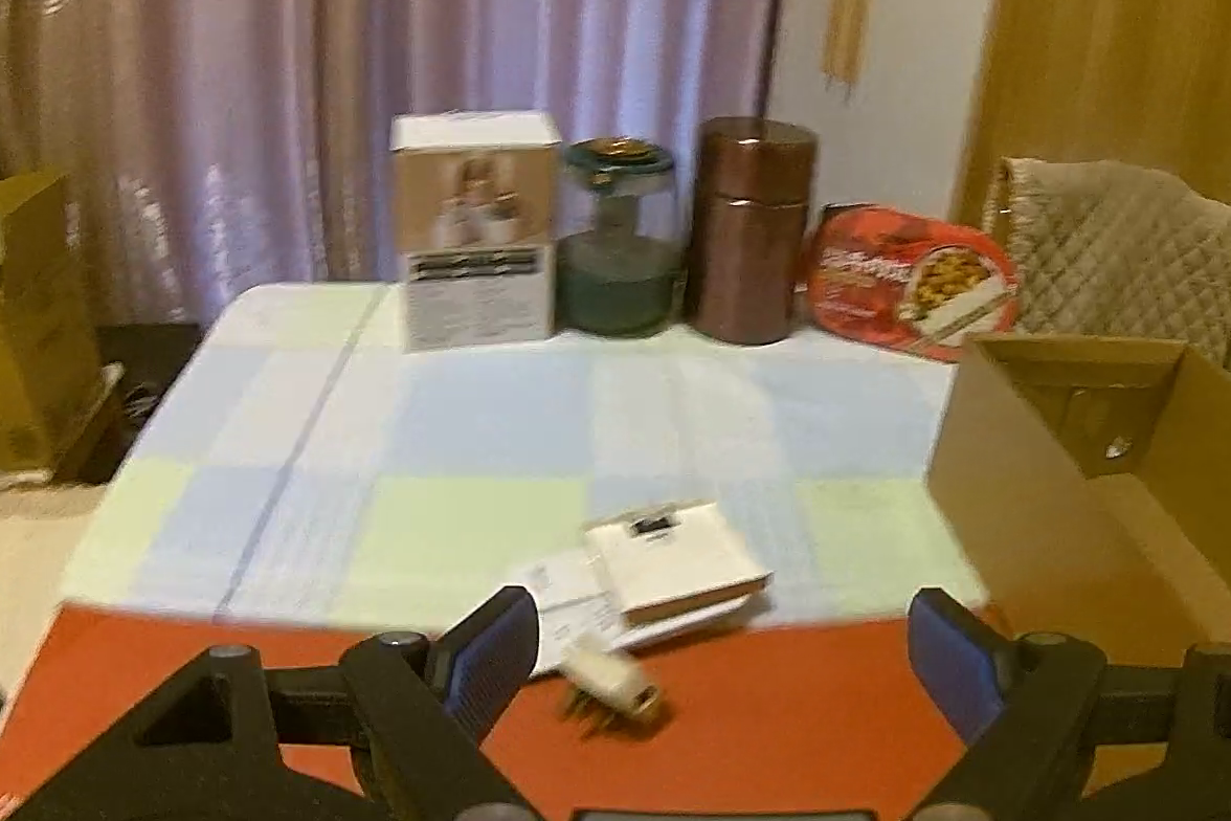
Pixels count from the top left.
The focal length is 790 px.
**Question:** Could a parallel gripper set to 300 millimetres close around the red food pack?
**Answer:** Yes.

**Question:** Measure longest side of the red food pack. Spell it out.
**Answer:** Two hundred three millimetres.

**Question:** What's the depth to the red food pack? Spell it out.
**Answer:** Seven hundred twenty-one millimetres.

